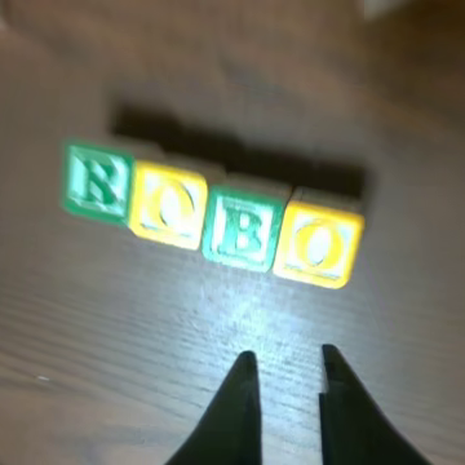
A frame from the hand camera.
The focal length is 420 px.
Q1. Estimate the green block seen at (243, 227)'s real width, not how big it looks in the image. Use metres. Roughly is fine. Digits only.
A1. 0.03

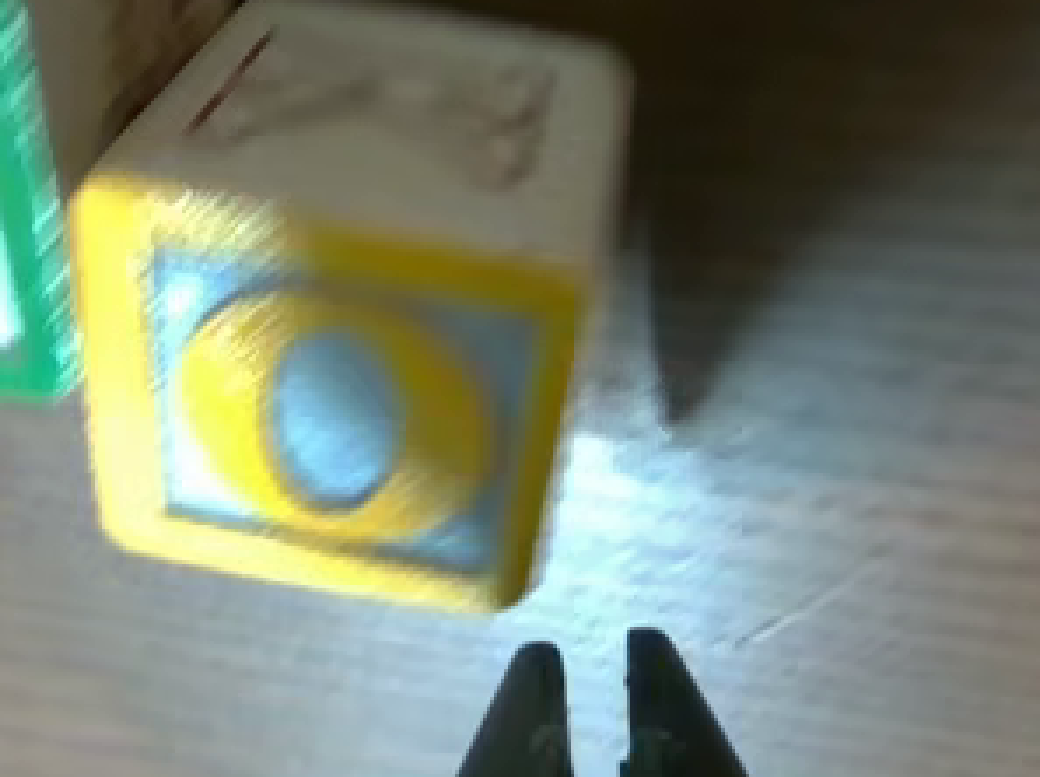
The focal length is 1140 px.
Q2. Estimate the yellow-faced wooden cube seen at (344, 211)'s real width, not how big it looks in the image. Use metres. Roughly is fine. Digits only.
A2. 0.03

